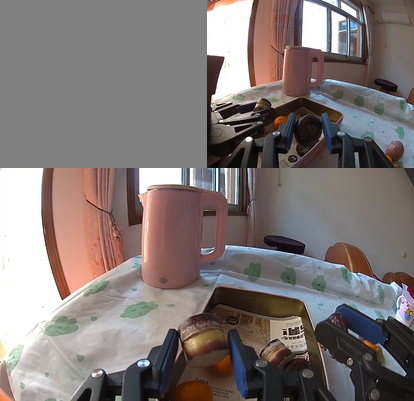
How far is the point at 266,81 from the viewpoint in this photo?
3.324ft

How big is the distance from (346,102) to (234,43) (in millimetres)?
1197

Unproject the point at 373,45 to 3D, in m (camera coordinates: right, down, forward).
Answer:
(1.567, -0.981, 1.793)

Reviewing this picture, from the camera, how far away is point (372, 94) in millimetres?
322

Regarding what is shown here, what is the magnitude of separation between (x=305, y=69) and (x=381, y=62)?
239.0cm

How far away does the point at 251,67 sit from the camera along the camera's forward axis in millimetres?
895

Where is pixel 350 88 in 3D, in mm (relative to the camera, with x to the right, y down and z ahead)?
(173, 16, 382)

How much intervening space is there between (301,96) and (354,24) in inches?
85.83

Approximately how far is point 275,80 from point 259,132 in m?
0.94

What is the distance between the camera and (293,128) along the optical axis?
9.1 centimetres

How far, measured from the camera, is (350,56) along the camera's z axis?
1757mm

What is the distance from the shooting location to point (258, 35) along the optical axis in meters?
0.81

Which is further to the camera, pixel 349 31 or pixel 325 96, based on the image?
pixel 349 31

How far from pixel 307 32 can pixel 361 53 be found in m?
1.46

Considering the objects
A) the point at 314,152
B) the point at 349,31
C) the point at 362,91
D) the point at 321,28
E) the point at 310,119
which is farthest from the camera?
the point at 349,31

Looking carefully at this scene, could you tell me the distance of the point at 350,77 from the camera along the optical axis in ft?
5.88

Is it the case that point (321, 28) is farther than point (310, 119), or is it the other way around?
point (321, 28)

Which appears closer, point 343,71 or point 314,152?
point 314,152

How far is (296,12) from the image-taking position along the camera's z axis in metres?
0.94

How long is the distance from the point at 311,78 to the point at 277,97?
0.613ft

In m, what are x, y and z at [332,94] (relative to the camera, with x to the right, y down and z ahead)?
(0.099, 0.044, 0.400)

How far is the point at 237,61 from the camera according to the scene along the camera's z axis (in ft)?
2.63

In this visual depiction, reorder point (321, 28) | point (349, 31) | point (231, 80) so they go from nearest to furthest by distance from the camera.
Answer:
1. point (231, 80)
2. point (321, 28)
3. point (349, 31)
